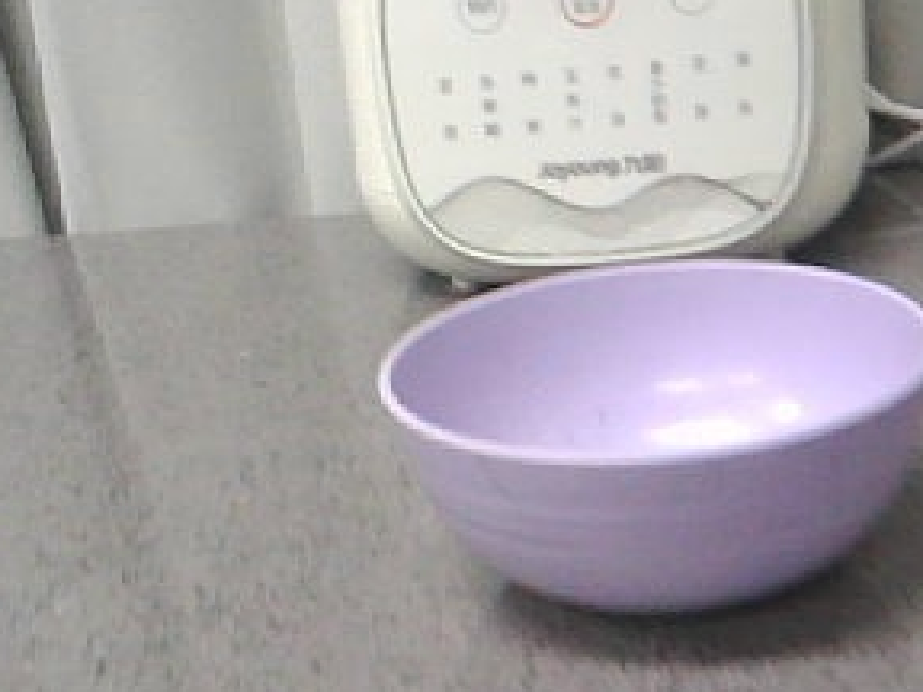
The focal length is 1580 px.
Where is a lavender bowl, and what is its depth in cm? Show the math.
Location: (706, 491)
Endpoints: (405, 435), (914, 435)
Size in pixels = 914 - 405 = 509 px
Real size ≈ 11.2 cm
Depth = focal length * real size / size in pixels = 1580 * 11.2 / 509 = 34.8 cm
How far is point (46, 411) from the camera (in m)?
0.558
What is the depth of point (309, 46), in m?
0.748
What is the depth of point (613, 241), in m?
0.576
